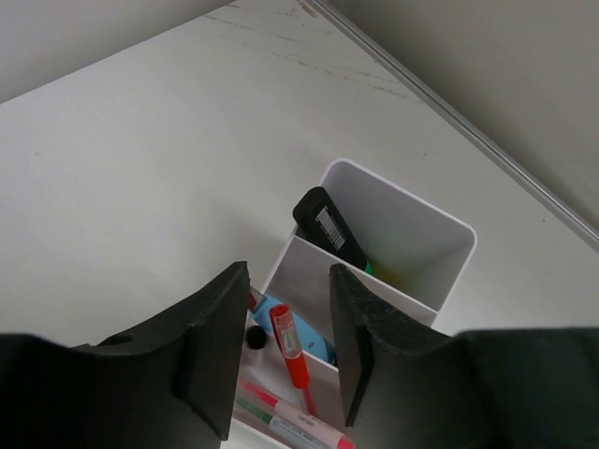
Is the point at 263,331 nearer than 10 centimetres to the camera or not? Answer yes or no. no
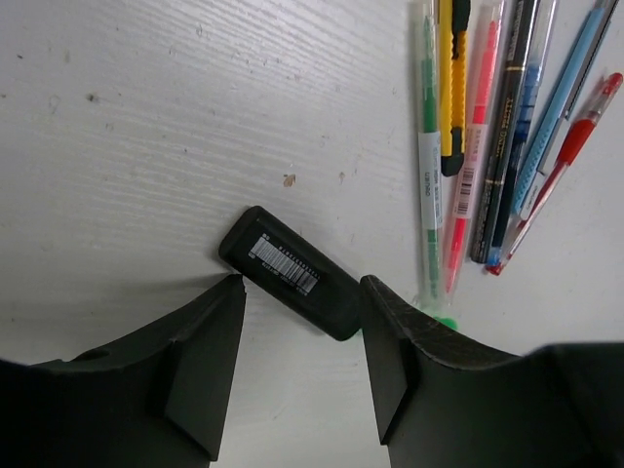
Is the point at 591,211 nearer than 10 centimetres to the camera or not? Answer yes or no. no
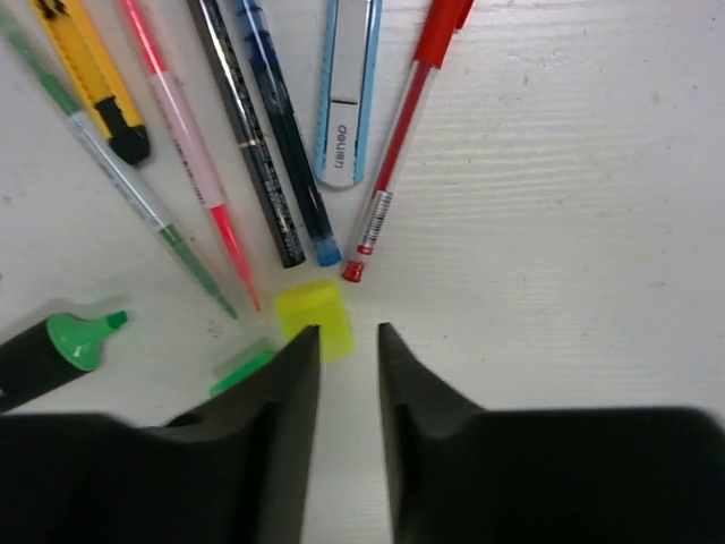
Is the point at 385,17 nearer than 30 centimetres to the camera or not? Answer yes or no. yes
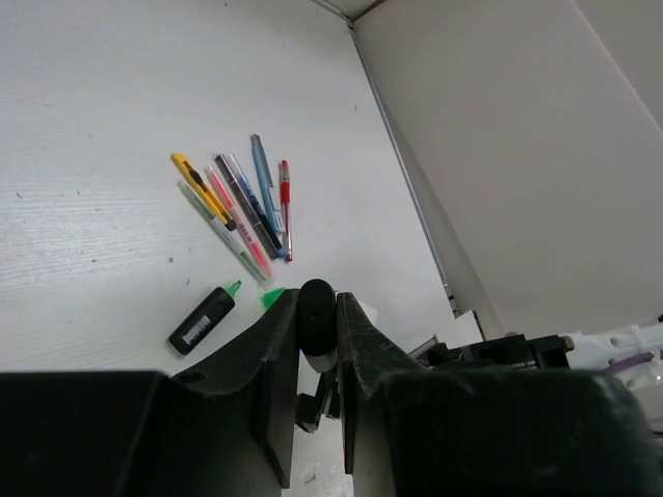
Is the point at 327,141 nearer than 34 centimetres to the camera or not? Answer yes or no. no
